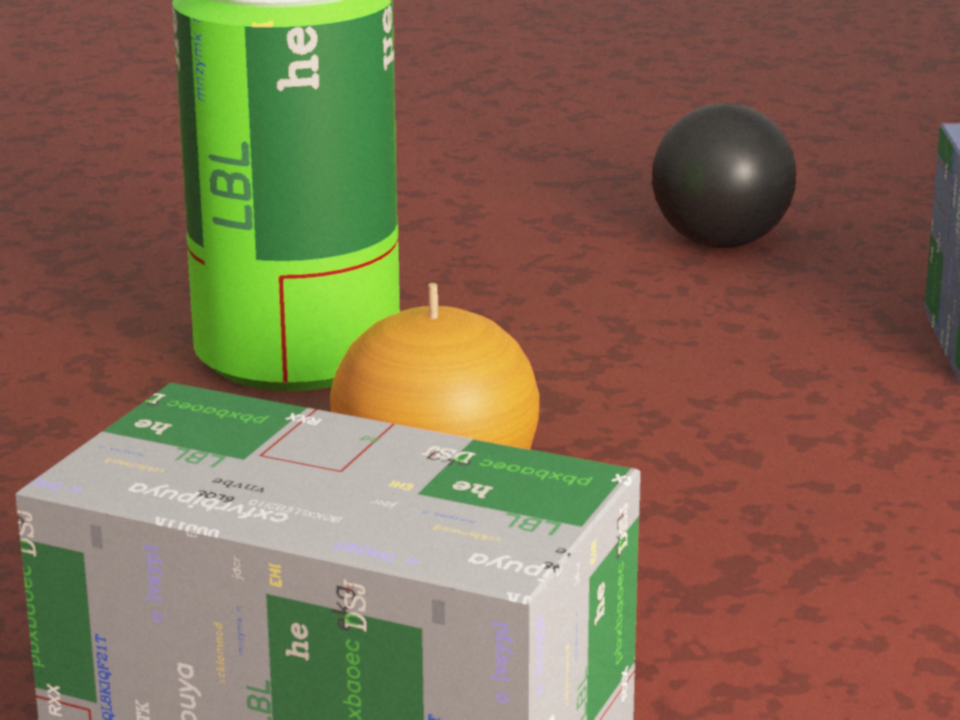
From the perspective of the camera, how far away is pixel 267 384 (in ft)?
2.344

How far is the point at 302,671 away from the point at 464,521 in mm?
49

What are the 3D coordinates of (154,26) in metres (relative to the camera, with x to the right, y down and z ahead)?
(-0.179, -0.183, 1.167)

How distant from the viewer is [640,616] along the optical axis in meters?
0.580

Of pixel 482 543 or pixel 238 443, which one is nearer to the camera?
pixel 482 543

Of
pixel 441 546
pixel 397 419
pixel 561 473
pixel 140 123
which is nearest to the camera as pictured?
pixel 441 546

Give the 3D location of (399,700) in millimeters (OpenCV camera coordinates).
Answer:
(-17, 74, 460)

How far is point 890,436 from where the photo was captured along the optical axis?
684mm

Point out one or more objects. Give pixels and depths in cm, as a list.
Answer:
- ball [724, 175]: 80.9 cm

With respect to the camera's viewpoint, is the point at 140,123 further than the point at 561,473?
Yes

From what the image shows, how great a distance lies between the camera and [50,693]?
0.503 m

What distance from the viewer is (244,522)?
0.469m

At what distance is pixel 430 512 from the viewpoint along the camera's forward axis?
0.473 m

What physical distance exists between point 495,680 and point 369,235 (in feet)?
0.921

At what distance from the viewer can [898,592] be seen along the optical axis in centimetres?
59.1

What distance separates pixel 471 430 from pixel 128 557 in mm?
154

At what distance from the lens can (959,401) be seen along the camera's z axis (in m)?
0.708
